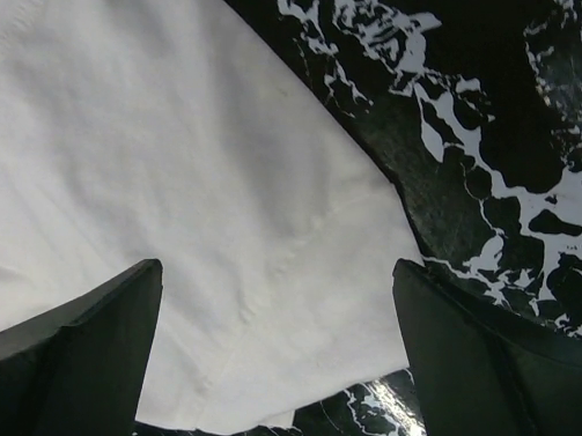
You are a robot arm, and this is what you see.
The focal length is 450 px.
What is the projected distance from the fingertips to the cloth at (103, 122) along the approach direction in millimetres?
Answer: 62
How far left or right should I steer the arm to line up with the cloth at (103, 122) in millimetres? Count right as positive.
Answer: -68
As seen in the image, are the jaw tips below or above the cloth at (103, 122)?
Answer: below
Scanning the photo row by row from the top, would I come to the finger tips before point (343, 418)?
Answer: yes
